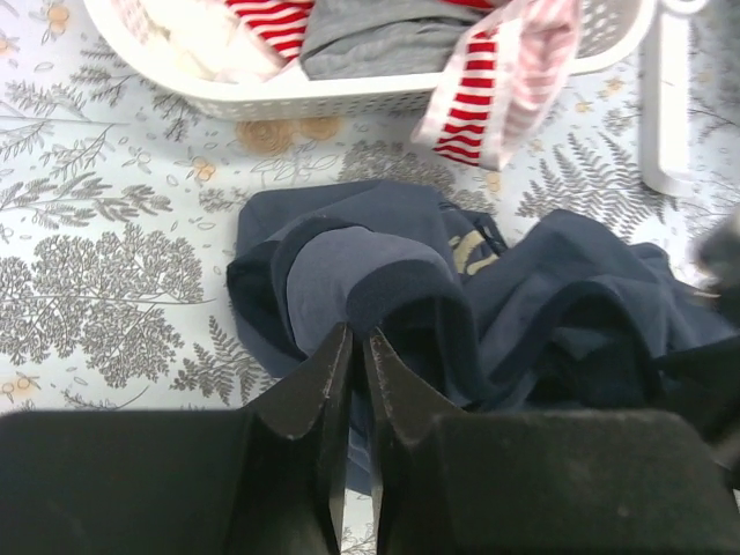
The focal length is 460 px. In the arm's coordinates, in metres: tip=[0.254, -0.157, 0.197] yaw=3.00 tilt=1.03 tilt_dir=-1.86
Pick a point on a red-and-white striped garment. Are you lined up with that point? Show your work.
Red-and-white striped garment: pixel (504, 74)
Where the gripper would land if it went straight down: (356, 336)
Gap right in the picture ≈ 0.095 m
Gap up in the picture ≈ 0.143 m
Picture right, in the arm's axes = (cos(yaw), sin(yaw)) = (cos(3.00), sin(3.00)) = (-0.990, 0.141)
Picture up, in the arm's axes = (-sin(yaw), cos(yaw)) = (-0.141, -0.990)
Move = gap right × picture right + gap up × picture up = 0.095 × (-0.990, 0.141) + 0.143 × (-0.141, -0.990) = (-0.114, -0.128) m
Target = tip + move = (0.254, -0.157) + (-0.114, -0.128) = (0.140, -0.285) m
Distance to move = √((-0.114)² + (-0.128)²) = 0.171 m
Lined up (within 0.02 m)? 0.171 ≥ 0.02, so no
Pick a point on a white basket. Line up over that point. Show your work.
White basket: pixel (615, 23)
Where the gripper would land if it went straight down: (356, 336)
Gap right in the picture ≈ 0.203 m
Gap up in the picture ≈ 0.217 m
Picture right, in the arm's axes = (cos(yaw), sin(yaw)) = (cos(3.00), sin(3.00)) = (-0.990, 0.141)
Picture up, in the arm's axes = (-sin(yaw), cos(yaw)) = (-0.141, -0.990)
Move = gap right × picture right + gap up × picture up = 0.203 × (-0.990, 0.141) + 0.217 × (-0.141, -0.990) = (-0.232, -0.186) m
Target = tip + move = (0.254, -0.157) + (-0.232, -0.186) = (0.022, -0.343) m
Distance to move = √((-0.232)² + (-0.186)²) = 0.297 m
Lined up before moving (within 0.02 m)? 0.297 ≥ 0.02, so no
